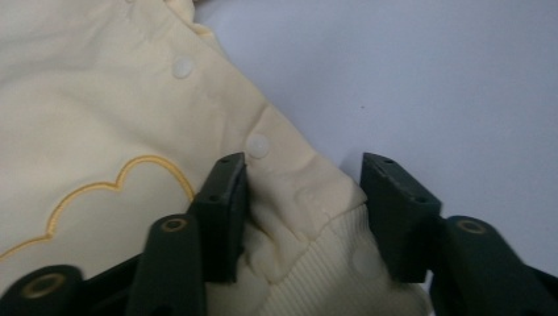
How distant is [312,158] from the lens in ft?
0.305

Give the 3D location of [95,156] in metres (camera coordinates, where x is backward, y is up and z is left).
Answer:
(-0.093, 0.001, 0.060)

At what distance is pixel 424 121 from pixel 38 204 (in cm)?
14.4

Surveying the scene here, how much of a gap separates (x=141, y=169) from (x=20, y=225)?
3.8cm

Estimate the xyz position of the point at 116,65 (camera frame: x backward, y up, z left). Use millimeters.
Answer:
(-101, 33, 58)

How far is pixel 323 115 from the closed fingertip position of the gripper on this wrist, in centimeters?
3.0

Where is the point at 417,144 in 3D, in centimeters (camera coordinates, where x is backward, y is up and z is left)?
(-11.9, 0.6, -5.8)

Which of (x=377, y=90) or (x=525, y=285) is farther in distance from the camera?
(x=377, y=90)

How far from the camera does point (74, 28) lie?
107 millimetres

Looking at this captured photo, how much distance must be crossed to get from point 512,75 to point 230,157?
0.424 feet

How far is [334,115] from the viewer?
0.125 metres

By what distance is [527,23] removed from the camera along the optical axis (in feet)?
0.437

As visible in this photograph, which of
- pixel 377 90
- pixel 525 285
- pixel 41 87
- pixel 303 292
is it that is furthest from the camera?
pixel 377 90

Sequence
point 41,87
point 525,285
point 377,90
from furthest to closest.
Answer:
point 377,90, point 41,87, point 525,285

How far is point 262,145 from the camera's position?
0.095 m

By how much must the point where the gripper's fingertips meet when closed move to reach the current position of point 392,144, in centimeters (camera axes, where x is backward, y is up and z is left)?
(-0.6, 1.3, -3.8)

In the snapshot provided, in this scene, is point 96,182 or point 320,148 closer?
point 96,182

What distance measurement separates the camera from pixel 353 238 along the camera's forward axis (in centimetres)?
7.9

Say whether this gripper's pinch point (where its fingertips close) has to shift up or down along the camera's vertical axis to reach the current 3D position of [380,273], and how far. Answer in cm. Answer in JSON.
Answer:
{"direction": "down", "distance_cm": 2.3}

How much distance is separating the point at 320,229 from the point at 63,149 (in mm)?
86

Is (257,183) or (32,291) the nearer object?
(32,291)

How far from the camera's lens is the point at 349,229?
0.261ft

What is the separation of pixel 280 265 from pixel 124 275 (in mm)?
38

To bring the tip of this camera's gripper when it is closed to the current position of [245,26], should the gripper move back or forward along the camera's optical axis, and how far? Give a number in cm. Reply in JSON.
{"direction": "forward", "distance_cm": 2.8}

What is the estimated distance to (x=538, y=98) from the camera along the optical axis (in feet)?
0.400

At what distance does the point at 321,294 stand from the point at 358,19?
0.125m

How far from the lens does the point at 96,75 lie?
98mm
